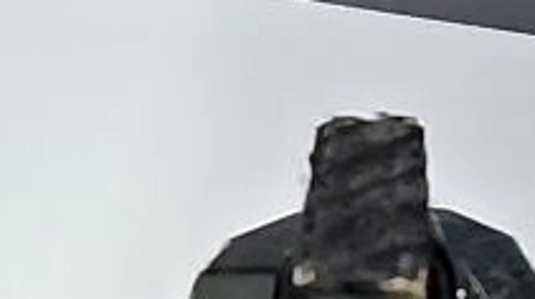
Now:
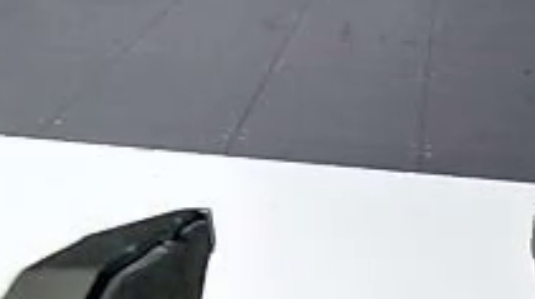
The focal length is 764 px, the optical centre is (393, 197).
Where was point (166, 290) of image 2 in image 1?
on the gripper
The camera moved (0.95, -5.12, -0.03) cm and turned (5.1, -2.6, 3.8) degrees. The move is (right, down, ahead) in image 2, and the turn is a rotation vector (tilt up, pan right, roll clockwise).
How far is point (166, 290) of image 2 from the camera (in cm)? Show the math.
Same point in image 1: it moves with the camera, so can't triangulate
Estimated depth ≈ 8.2 cm
